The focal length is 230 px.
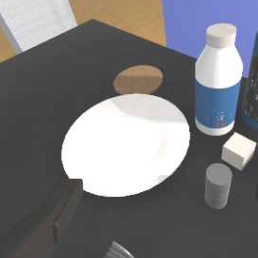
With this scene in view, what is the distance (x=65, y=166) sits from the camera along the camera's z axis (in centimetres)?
32.1

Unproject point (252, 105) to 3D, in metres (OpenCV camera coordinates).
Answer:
(0.161, -0.031, 0.292)

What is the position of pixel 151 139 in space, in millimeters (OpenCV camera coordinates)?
(32, 15, 334)

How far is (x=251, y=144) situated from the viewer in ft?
0.88

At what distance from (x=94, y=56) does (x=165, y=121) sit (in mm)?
279

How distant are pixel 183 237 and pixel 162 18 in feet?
7.43

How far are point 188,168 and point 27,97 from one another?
0.35 m

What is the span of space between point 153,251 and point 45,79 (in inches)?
16.05

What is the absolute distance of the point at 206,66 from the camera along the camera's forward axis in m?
0.25

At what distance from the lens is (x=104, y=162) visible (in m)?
0.33

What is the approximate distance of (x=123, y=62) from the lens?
494mm

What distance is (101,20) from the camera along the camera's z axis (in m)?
2.41

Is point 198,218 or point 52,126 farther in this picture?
point 52,126

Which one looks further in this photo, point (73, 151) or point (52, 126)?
point (52, 126)

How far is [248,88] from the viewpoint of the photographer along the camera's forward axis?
291mm

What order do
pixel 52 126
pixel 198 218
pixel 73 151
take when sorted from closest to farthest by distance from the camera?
pixel 198 218, pixel 73 151, pixel 52 126

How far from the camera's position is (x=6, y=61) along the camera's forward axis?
60.6 cm
